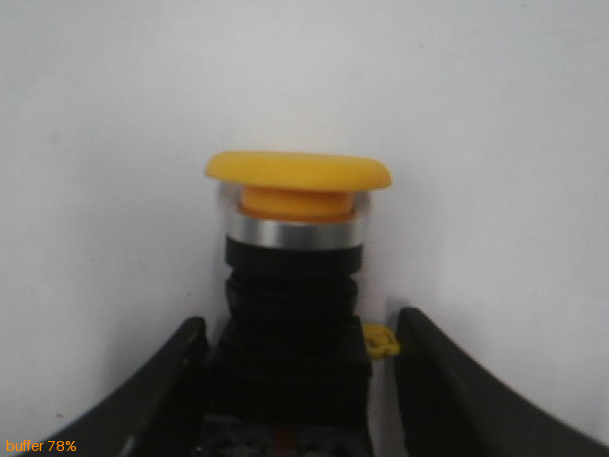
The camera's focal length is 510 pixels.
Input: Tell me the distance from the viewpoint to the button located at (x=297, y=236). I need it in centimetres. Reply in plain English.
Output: Relative to the camera, the button located at (x=297, y=236) sits at a depth of 9.2 centimetres.
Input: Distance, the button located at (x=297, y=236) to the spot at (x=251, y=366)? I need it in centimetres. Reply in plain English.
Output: Going straight from the button located at (x=297, y=236) to the spot at (x=251, y=366) covers 2.5 centimetres.
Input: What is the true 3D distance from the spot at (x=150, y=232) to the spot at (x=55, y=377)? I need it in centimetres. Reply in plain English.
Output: Measured point to point, the spot at (x=150, y=232) and the spot at (x=55, y=377) are 4.2 centimetres apart.
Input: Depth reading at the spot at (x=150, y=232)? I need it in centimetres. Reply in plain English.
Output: Looking through the camera, the spot at (x=150, y=232) is about 12.1 centimetres away.
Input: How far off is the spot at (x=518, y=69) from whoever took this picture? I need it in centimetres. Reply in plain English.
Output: Seen from the camera, the spot at (x=518, y=69) lies at a depth of 12.3 centimetres.
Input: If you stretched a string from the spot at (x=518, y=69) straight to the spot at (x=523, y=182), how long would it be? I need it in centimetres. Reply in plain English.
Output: distance from the spot at (x=518, y=69) to the spot at (x=523, y=182) is roughly 2.7 centimetres
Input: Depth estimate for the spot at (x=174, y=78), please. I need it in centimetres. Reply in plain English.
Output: The spot at (x=174, y=78) sits 11.7 centimetres from the camera.
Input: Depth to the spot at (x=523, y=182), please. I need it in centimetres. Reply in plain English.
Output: In camera coordinates, the spot at (x=523, y=182) has a depth of 12.7 centimetres.
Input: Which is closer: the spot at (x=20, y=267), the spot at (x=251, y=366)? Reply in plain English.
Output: In the depth comparison of the spot at (x=20, y=267) and the spot at (x=251, y=366), the closer one is the spot at (x=251, y=366).
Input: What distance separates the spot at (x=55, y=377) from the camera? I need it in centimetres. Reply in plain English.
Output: Along the camera's viewing axis, the spot at (x=55, y=377) is 12.4 centimetres out.
